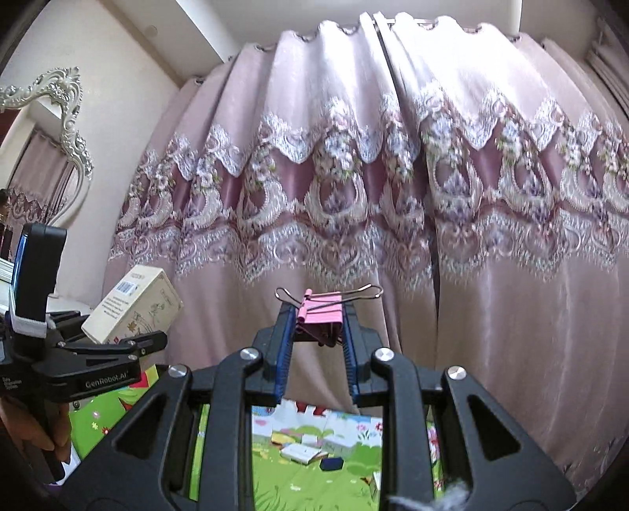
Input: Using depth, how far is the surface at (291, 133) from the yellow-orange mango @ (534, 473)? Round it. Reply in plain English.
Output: There isn't a yellow-orange mango in this view.
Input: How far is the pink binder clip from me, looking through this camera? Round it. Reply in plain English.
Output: Measured from the camera, the pink binder clip is 0.11 meters away.
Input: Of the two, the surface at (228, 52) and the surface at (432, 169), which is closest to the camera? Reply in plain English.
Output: Comparing how far the surface at (228, 52) and the surface at (432, 169) are from the camera, the nearer is the surface at (432, 169).
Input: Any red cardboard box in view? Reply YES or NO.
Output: NO
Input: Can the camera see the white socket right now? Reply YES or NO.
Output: NO
